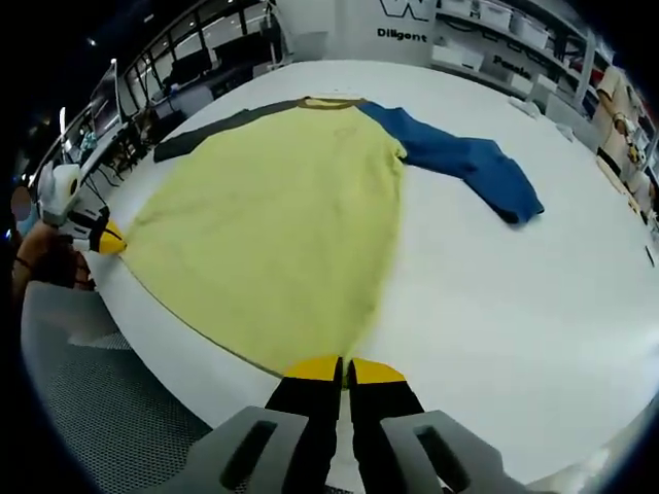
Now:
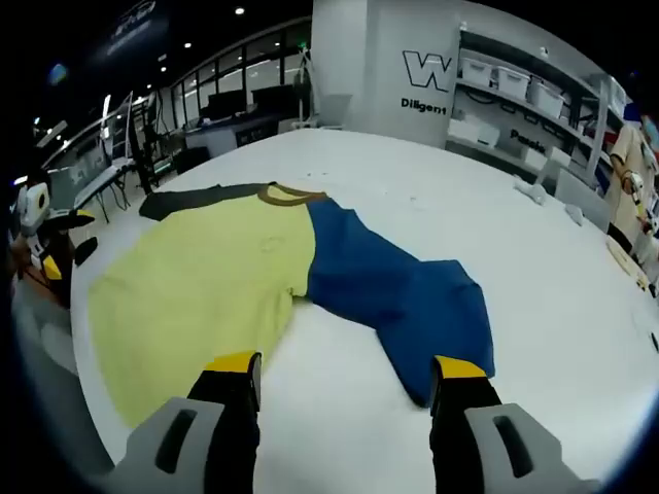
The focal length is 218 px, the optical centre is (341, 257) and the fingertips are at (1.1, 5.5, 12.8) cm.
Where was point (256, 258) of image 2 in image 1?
[333, 144]
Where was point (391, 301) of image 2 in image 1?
[465, 160]
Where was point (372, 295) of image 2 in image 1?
[450, 156]
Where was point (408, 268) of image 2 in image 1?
[465, 141]
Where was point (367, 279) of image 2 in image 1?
[442, 146]
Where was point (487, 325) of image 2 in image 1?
[528, 181]
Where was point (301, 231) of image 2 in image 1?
[363, 122]
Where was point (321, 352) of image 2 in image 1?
[435, 194]
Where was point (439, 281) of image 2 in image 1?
[488, 152]
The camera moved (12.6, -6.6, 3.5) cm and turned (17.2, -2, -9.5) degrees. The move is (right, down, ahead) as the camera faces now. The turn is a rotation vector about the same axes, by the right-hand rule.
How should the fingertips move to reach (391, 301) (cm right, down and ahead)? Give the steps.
In image 1: (465, 160)
Lens distortion: too large to triangulate
Depth by eye ~ 20.0 cm
Right of the camera ~ 4.8 cm
Down from the camera ~ 4.1 cm
Offset = (right, down, depth) - fingertips = (4.8, 4.1, 20.0) - (1.1, 5.5, 12.8) = (3.7, -1.4, 7.2) cm
Between the fingers? no
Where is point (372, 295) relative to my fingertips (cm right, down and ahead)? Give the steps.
In image 1: (450, 156)
Lens distortion: too large to triangulate
Depth by eye ~ 20.6 cm
Right of the camera = (x - centre x) * depth / focal length = (372 - 341) * 20.6 / 218 = 2.9 cm
Down from the camera = (y - centre y) * depth / focal length = (295 - 257) * 20.6 / 218 = 3.6 cm
Offset = (right, down, depth) - fingertips = (2.9, 3.6, 20.6) - (1.1, 5.5, 12.8) = (1.8, -1.9, 7.8) cm
Between the fingers? no
